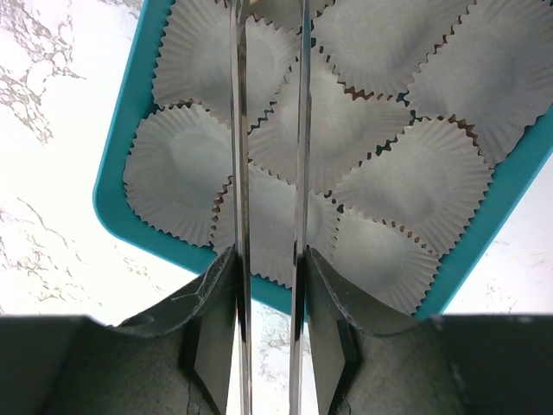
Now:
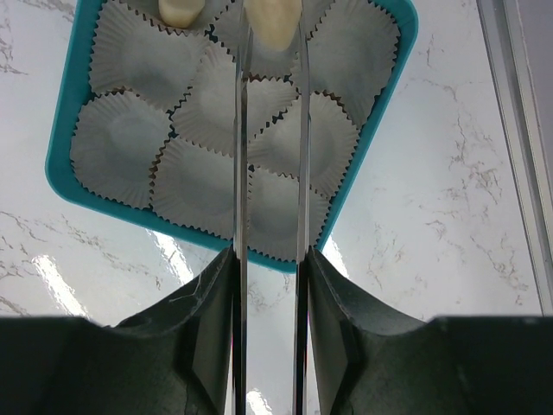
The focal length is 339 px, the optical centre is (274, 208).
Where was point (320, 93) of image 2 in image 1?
[444, 119]
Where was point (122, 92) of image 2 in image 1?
[189, 105]
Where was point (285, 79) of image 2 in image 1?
[399, 99]
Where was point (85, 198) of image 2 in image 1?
[135, 231]
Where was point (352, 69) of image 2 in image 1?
[485, 87]
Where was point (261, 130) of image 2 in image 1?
[359, 163]
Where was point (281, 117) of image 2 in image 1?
[388, 147]
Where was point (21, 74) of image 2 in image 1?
[79, 79]
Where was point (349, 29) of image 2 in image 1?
[490, 34]
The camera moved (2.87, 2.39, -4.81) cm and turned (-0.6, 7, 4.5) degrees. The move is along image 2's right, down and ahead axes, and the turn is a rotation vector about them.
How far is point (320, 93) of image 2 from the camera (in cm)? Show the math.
Same point in image 1: (444, 119)
Lens distortion: small
Corrected for the turn = (444, 119) rotated by (0.6, -7, -4.5) degrees = (388, 109)
Shift in x = 388 - 320 = 68 px
Pixels from centre = 388 - 274 = 114 px
Depth = (focal length · move right - pixels from centre · move ahead) / shift = (339 · 2.87 - 114 · (-4.81)) / 68 = (972.93 - (-548.34)) / 68 = 1521.27 / 68 = 22.4 cm
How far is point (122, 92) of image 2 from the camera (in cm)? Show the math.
Same point in image 1: (189, 105)
Lens distortion: small
Corrected for the turn = (189, 105) rotated by (0.6, -7, -4.5) degrees = (135, 106)
Shift in y = 106 - 92 = 14 px
Pixels from centre = 106 - 208 = -102 px
Depth = (focal length · move down - pixels from centre · move ahead) / shift = (339 · 2.39 - (-102) · (-4.81)) / 14 = (810.21 - 490.62) / 14 = 319.59 / 14 = 22.8 cm
